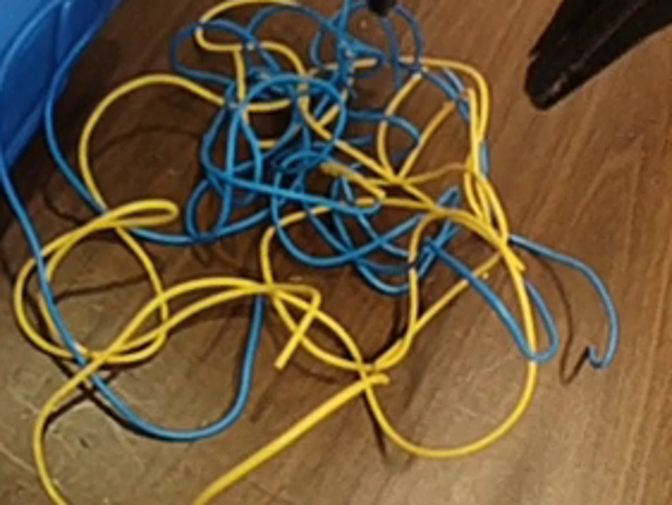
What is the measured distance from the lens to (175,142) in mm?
231

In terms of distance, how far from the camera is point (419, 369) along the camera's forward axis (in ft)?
0.741

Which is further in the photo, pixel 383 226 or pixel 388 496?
pixel 383 226

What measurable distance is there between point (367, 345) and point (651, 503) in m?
0.105

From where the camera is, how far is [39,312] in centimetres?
19.8

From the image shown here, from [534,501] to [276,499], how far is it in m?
0.075

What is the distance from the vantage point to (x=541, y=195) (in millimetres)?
266

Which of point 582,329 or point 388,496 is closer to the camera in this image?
point 388,496

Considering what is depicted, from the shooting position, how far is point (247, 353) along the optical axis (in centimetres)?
20.8

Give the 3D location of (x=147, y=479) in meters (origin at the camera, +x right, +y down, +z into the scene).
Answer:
(-0.046, 0.057, 0.190)

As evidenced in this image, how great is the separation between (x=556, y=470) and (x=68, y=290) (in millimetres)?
147

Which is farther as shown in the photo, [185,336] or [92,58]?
[92,58]

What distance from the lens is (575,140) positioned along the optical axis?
282 millimetres

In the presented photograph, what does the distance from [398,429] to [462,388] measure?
0.024 m

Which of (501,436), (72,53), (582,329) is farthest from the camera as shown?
(582,329)

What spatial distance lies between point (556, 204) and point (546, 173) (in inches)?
0.48

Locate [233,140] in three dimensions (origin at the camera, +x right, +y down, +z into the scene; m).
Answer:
(-0.029, -0.032, 0.225)

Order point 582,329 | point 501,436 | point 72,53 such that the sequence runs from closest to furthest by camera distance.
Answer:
1. point 72,53
2. point 501,436
3. point 582,329

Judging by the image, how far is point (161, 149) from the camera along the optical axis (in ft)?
0.750

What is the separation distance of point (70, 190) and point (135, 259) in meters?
0.027

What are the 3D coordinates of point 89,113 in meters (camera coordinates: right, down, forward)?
(-0.072, -0.040, 0.225)

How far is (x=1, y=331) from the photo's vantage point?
193 millimetres

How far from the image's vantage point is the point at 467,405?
22.6 cm
